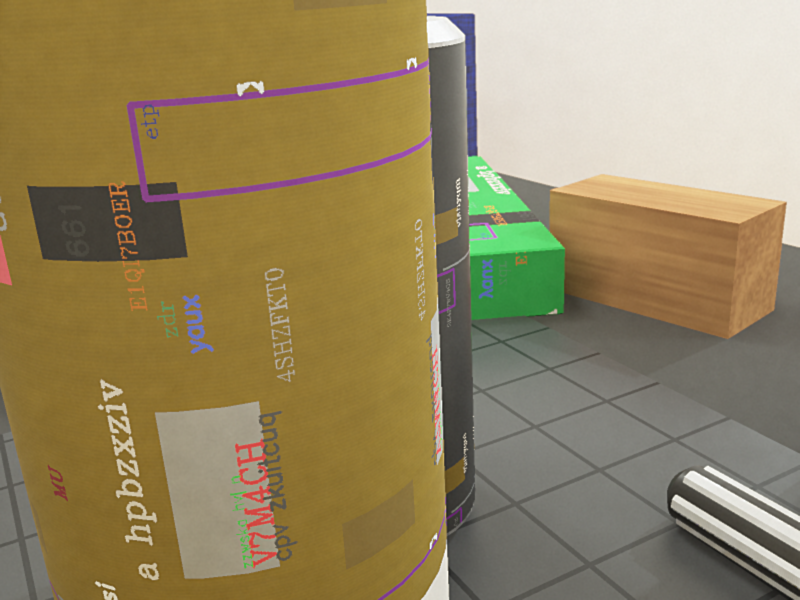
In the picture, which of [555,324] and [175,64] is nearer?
[175,64]

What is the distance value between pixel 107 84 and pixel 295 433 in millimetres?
53

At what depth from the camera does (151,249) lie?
104mm

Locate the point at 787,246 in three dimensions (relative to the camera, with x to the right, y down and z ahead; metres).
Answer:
(0.208, -0.029, 0.443)

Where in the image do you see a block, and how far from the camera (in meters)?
(670, 250), 0.346 meters

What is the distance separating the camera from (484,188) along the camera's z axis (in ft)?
1.529

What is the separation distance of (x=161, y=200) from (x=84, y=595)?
0.069 m

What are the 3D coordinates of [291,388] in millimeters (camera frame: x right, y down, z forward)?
(-15, 12, 115)

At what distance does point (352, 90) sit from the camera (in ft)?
0.355

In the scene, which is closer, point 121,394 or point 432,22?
point 121,394

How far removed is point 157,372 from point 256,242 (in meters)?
0.022

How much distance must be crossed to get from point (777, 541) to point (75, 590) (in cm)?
15.5

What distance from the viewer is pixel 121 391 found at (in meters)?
0.112

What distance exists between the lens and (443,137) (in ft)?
0.604

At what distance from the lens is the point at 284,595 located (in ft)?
0.413

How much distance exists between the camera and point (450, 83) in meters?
0.183

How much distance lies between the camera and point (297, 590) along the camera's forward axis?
12.6 centimetres
